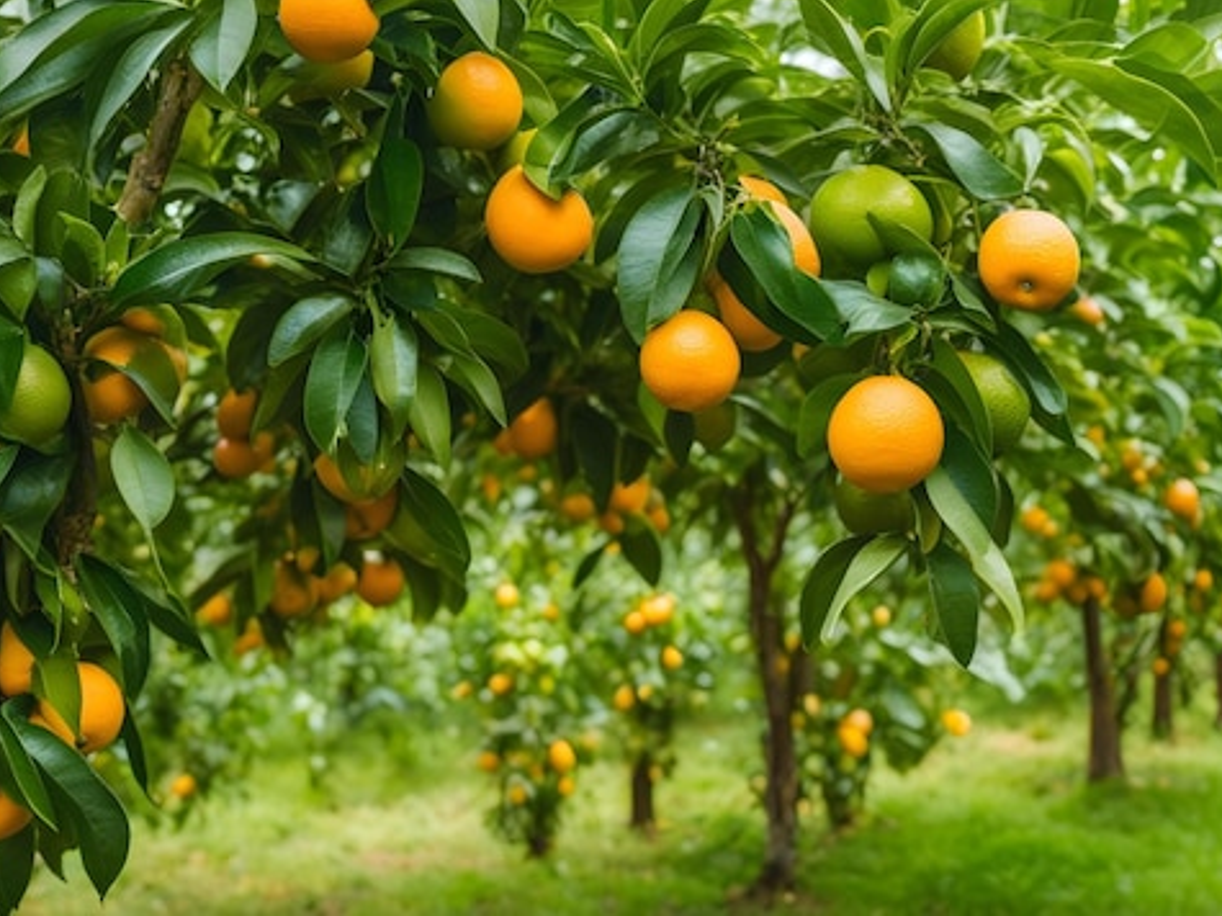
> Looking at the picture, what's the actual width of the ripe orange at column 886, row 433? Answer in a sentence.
The real width of the ripe orange at column 886, row 433 is roughly 0.072 meters.
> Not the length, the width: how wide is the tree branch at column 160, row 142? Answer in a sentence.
The tree branch at column 160, row 142 has a width of 0.021 meters.
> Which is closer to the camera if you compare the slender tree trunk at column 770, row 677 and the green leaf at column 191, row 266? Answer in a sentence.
Comparing the slender tree trunk at column 770, row 677 with the green leaf at column 191, row 266, the nearer to the camera is the green leaf.
